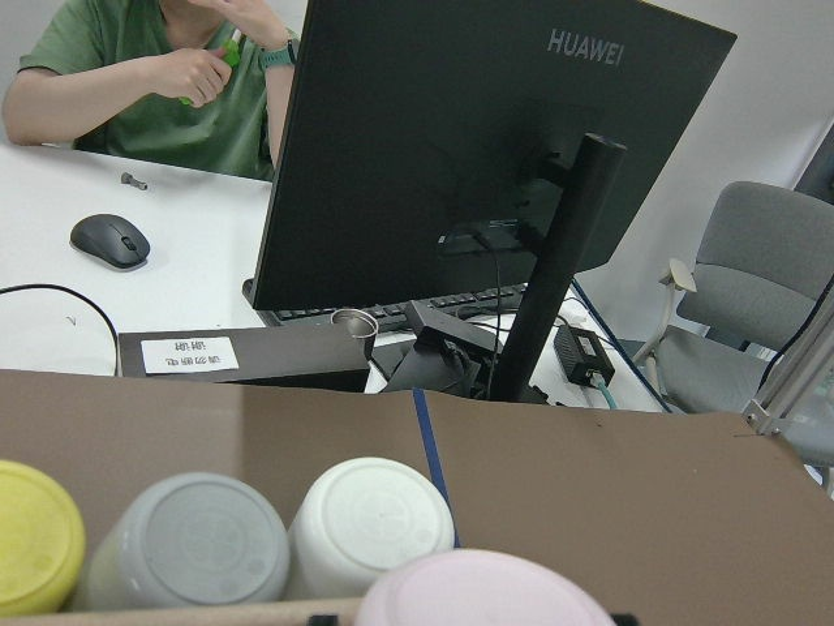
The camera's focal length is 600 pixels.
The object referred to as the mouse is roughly 10 centimeters long.
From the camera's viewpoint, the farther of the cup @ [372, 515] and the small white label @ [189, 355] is the small white label.
